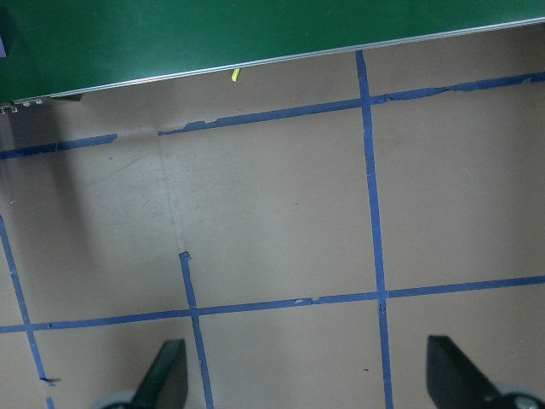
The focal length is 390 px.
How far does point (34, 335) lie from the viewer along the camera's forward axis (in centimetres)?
55.2

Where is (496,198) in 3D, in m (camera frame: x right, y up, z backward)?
(0.264, 0.006, -0.469)

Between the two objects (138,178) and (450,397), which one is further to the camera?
(138,178)

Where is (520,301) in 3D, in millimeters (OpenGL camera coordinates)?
(307, -122, -492)

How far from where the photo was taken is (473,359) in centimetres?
51.1

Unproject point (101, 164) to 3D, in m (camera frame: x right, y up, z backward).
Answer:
(-0.220, 0.050, -0.496)

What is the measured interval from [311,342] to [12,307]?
41.7 cm

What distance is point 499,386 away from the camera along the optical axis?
0.52 m

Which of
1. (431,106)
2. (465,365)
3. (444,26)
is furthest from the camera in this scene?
(431,106)

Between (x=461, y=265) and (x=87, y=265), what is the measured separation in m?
0.48

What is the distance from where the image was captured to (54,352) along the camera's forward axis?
555 millimetres

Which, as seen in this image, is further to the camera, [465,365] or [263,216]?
[263,216]

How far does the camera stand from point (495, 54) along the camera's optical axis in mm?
438

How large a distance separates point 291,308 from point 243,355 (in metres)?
0.10

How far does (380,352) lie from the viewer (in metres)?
0.52

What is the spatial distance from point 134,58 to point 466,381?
1.299ft

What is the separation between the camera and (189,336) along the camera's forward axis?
0.53m

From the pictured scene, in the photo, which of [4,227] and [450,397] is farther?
[4,227]

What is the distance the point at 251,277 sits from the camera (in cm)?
51.1

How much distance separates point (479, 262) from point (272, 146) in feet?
0.96

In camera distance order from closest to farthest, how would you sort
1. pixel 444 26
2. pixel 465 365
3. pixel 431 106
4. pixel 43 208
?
1. pixel 465 365
2. pixel 444 26
3. pixel 431 106
4. pixel 43 208

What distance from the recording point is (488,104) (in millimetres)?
449

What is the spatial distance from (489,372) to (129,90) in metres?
0.58
